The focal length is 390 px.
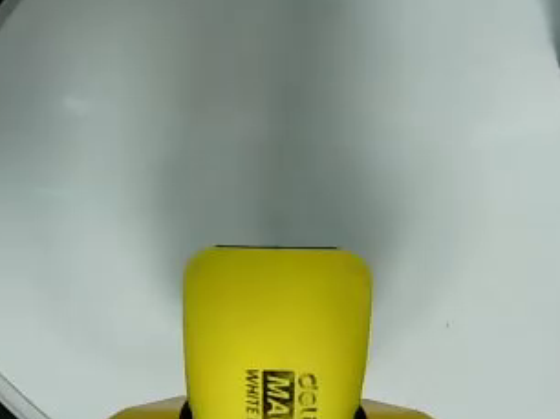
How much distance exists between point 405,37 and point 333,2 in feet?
0.12

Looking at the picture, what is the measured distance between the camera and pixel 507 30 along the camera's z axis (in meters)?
0.17

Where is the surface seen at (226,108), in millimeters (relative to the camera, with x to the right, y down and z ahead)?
(-23, -44, 165)

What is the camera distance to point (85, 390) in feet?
0.51

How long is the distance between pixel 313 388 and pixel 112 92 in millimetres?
153

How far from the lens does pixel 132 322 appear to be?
0.16 m

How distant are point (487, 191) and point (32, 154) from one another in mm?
222

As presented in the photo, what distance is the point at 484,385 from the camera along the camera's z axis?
159 millimetres

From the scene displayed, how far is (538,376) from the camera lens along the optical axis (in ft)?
0.52

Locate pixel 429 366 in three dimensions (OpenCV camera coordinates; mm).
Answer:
(70, 72, 160)

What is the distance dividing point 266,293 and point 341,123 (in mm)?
99

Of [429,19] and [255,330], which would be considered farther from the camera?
[429,19]

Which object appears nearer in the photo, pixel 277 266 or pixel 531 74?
pixel 277 266

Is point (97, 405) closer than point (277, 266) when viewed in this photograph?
No

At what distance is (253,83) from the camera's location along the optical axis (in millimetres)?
165

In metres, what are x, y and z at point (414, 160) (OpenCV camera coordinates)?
(0.060, -0.023, 0.164)

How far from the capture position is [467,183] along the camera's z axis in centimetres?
16.4

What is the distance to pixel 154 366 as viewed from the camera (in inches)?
6.21

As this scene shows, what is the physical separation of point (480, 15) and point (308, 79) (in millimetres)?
107

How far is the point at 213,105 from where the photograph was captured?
0.17 meters

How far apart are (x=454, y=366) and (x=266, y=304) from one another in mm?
123
